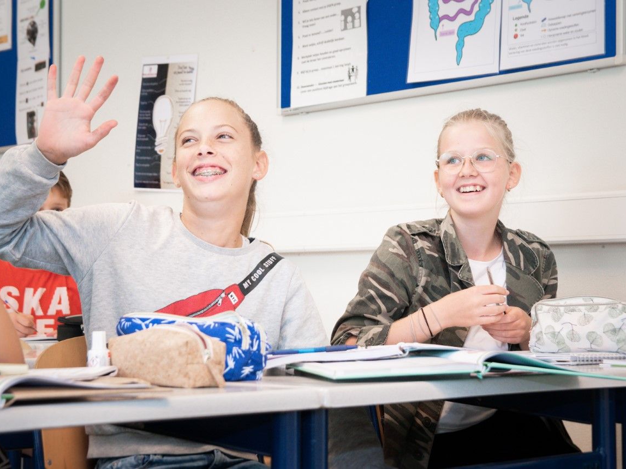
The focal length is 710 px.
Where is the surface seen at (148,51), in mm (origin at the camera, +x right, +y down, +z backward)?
(-710, -789, -3049)

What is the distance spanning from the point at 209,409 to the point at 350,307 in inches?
39.4

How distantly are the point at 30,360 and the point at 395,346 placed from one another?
783mm

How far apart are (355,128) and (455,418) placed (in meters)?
1.26

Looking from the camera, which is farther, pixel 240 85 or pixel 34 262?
pixel 240 85

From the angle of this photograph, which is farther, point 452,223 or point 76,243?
point 452,223

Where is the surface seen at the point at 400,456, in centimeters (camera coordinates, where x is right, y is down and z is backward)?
(16, 41, -131)

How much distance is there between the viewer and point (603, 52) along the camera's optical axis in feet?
6.62

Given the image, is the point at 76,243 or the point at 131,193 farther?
the point at 131,193

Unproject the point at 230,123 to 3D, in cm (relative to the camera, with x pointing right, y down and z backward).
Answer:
(-20, -26, -167)

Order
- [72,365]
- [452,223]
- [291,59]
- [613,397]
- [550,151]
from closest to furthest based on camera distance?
[613,397]
[72,365]
[452,223]
[550,151]
[291,59]

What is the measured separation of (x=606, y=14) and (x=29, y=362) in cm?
175

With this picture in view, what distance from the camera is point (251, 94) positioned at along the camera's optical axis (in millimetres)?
2757

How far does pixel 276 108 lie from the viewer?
106 inches

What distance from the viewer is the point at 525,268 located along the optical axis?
1785mm

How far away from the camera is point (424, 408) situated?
4.37ft

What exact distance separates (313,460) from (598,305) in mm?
752

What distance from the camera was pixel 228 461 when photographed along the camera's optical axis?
1033 mm

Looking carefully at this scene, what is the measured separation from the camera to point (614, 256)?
2.03m

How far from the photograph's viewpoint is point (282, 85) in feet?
8.72

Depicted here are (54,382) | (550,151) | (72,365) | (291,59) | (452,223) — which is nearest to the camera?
(54,382)

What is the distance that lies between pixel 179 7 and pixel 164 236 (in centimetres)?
179

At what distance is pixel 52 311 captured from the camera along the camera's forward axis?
2691 millimetres
